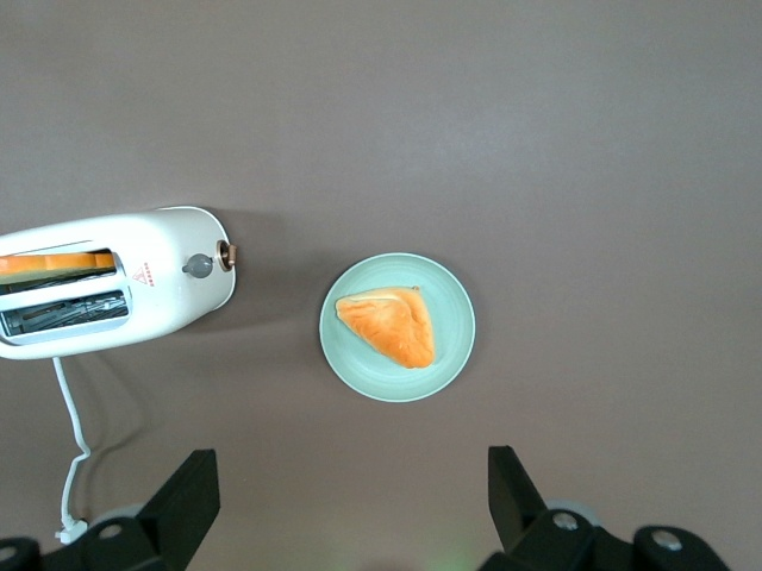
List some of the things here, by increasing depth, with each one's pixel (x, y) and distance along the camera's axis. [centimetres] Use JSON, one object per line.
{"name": "bread slice", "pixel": [24, 268], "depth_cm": 37.8}
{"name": "white toaster", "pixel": [173, 267], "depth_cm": 44.3}
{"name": "bread slice", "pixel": [395, 321], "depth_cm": 56.6}
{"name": "light green plate", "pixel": [376, 377], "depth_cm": 61.3}

